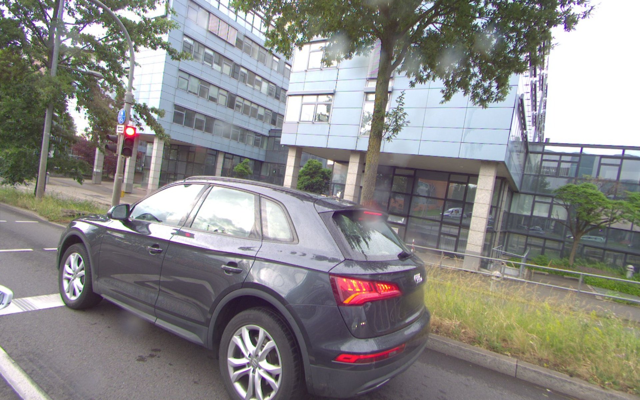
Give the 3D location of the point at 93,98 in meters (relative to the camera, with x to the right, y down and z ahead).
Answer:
(-8.98, -4.20, 12.98)

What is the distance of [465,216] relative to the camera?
2206 centimetres

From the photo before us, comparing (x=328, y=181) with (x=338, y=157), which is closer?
(x=338, y=157)

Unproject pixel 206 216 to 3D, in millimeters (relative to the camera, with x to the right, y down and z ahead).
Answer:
(-1068, 64, 3065)

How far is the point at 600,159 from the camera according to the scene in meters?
25.3

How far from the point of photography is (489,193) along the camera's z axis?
16114 mm

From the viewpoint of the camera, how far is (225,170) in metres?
39.9

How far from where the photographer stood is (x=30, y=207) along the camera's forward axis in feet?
36.6

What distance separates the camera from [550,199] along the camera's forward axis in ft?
88.7

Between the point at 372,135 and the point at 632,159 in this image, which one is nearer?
the point at 372,135

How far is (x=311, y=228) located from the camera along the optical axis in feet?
7.94

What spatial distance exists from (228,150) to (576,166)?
34112 mm

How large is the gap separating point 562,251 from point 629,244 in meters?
4.08

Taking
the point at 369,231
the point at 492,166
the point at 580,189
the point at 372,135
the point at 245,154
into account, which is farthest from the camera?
the point at 245,154

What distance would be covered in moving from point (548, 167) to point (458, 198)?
1317 centimetres

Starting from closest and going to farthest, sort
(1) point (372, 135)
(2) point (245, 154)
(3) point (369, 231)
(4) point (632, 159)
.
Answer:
(3) point (369, 231)
(1) point (372, 135)
(4) point (632, 159)
(2) point (245, 154)

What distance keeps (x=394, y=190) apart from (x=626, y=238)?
17.2 meters

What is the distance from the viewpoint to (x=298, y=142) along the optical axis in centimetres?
2203

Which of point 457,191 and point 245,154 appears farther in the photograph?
point 245,154

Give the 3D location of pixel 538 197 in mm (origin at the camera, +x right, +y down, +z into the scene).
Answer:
(18122, -938, 27458)

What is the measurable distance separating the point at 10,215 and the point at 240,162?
106 feet

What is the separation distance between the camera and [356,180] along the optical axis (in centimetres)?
2024

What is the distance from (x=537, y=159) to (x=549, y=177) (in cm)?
171
